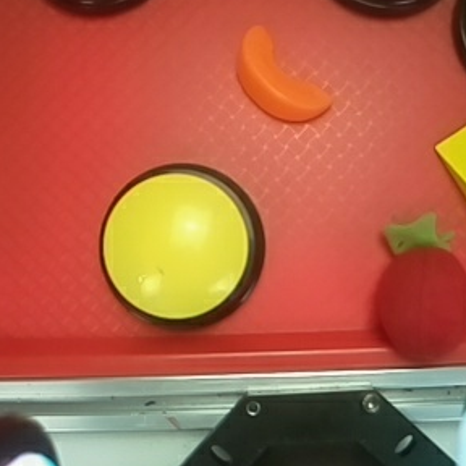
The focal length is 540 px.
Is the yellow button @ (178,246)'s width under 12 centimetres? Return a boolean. True
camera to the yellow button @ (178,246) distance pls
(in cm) 25.1
